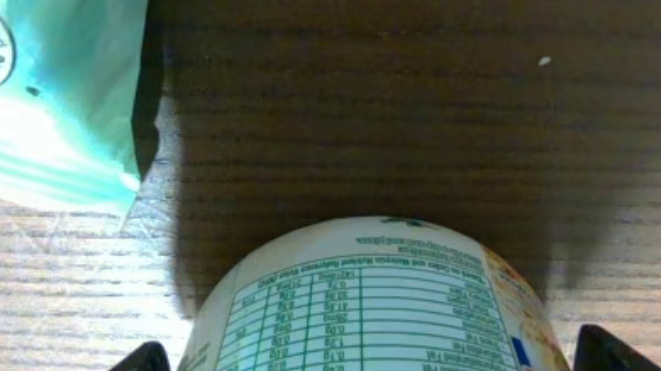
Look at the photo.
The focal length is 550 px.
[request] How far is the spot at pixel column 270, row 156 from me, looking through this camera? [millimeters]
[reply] The camera is 90 millimeters from the spot at pixel column 270, row 156.
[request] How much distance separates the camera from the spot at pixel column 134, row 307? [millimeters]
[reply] Around 108 millimeters.
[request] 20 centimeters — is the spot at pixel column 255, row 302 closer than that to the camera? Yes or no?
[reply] Yes
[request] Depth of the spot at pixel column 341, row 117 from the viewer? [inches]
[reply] Estimated at 3 inches.
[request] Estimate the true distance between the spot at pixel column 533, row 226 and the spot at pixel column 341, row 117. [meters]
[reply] I get 0.04 meters.
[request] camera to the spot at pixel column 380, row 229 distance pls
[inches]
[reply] Its depth is about 3 inches.
